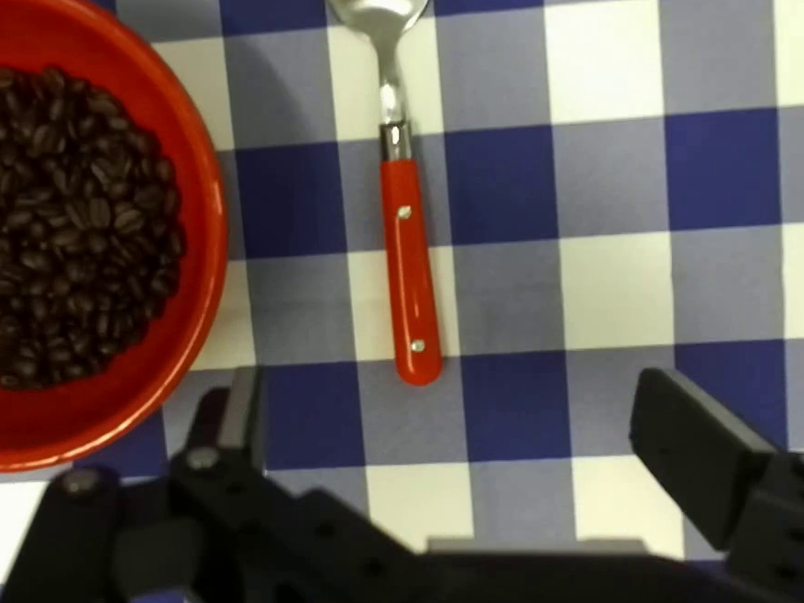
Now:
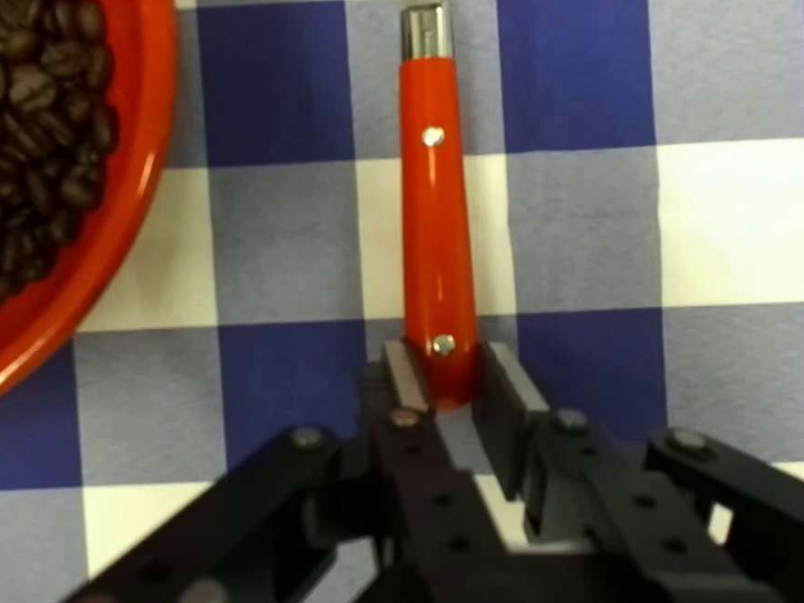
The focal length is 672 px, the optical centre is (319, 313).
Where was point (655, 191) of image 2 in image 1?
[558, 269]
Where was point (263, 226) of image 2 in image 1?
[285, 299]
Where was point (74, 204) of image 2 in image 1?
[159, 294]
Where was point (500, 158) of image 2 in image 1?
[448, 249]
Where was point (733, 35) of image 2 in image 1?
[614, 159]
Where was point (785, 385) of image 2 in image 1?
hidden
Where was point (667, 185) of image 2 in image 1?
[567, 266]
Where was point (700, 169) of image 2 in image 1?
[590, 255]
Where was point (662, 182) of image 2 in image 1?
[563, 264]
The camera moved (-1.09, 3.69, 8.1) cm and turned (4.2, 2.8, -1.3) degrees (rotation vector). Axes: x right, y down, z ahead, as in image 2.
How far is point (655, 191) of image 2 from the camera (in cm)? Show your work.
Match in image 1: (558, 269)
Lens distortion: small
Corrected for the turn = (558, 269) rotated by (-4.2, -2.8, 1.3) degrees = (522, 324)
Parallax in x = 522 - 655 = -133 px
Pixels from centre = 522 - 319 = 203 px
Depth = (focal length · move right - pixels from centre · move ahead) / parallax = (672 · (-1.09) - 203 · 8.1) / (-133) = (-732.48 - 1644.3) / (-133) = -2376.78 / (-133) = 17.9 cm
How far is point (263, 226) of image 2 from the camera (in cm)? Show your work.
Match in image 1: (285, 299)
Lens distortion: small
Corrected for the turn = (285, 299) rotated by (-4.2, -2.8, 1.3) degrees = (252, 347)
Parallax in y = 347 - 226 = 121 px
Pixels from centre = 347 - 313 = 34 px
Depth = (focal length · move down - pixels from centre · move ahead) / parallax = (672 · 3.69 - 34 · 8.1) / 121 = (2479.68 - 275.4) / 121 = 2204.28 / 121 = 18.2 cm
